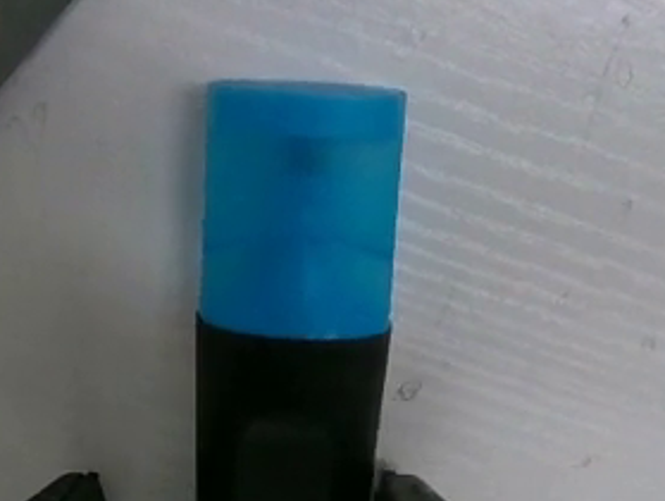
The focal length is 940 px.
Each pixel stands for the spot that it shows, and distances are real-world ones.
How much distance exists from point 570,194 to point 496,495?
49 millimetres

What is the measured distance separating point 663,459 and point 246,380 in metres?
0.071

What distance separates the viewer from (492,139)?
0.136m

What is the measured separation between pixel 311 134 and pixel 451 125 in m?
0.025

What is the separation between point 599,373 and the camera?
0.146m

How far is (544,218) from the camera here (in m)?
0.139

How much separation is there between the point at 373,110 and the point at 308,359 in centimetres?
3.3

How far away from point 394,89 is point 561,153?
0.087ft

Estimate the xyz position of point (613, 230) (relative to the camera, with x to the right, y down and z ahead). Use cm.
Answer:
(4.1, -0.3, 14.1)

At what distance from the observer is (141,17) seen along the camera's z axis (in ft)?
0.421

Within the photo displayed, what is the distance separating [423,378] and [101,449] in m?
0.051

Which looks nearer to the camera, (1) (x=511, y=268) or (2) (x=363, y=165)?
(2) (x=363, y=165)

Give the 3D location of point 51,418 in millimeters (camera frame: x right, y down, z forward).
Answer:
(-44, 26, 140)

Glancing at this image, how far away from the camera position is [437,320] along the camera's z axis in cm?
14.2

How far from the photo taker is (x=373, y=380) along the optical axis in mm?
130

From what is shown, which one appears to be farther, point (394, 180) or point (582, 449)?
point (582, 449)

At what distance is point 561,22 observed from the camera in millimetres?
133

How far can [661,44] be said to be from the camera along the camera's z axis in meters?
0.135

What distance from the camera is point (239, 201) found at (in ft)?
0.404

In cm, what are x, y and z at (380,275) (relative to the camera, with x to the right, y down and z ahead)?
(0.6, 0.4, 12.7)

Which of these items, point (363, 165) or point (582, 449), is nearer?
point (363, 165)
